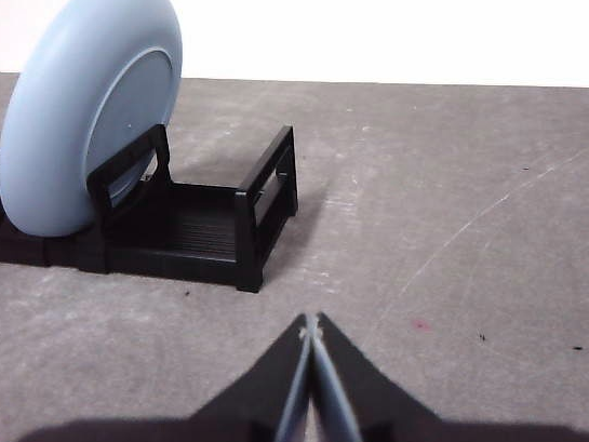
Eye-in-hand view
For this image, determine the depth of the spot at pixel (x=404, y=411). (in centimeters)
about 8.0 centimeters
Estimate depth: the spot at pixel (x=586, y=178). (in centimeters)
about 45.3 centimeters
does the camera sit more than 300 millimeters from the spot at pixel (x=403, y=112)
yes
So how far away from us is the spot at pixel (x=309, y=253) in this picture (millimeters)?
about 375 millimeters
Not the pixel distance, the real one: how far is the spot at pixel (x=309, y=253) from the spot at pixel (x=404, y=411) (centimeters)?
about 29.5 centimeters
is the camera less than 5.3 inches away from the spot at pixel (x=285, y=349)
yes
